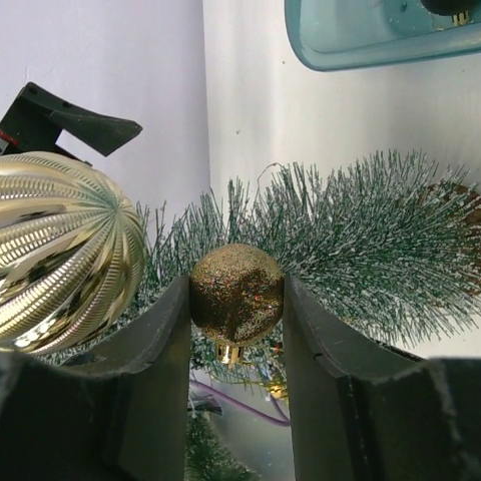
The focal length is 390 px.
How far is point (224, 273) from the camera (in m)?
0.14
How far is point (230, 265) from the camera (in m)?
0.14
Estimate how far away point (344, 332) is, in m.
0.09
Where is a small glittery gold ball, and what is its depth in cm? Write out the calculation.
Position in the image: (236, 280)
Edges: (236, 244), (236, 345)
Span in the image = 345 − 244 = 101 px
Actual span ≈ 3.6 cm
Depth = focal length × actual span ÷ span in the image = 390 × 3.6 ÷ 101 = 13.9 cm
